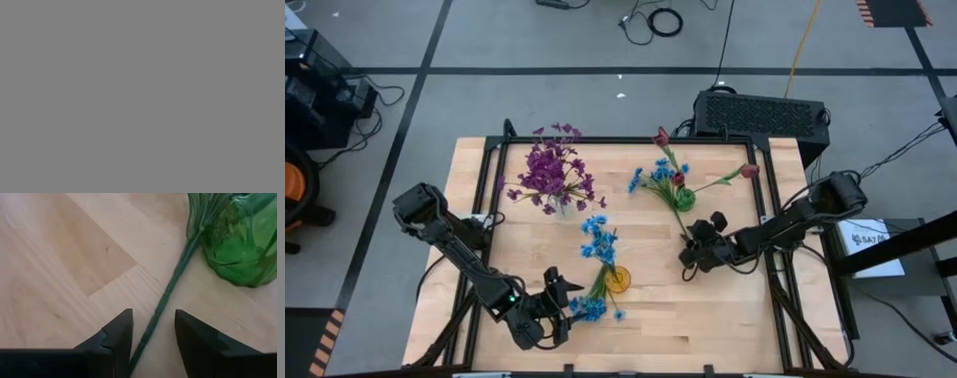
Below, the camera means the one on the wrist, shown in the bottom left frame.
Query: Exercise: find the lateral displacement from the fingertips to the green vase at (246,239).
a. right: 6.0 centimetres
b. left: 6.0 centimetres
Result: a. right: 6.0 centimetres
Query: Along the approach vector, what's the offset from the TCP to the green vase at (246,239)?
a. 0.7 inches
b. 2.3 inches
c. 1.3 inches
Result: a. 0.7 inches
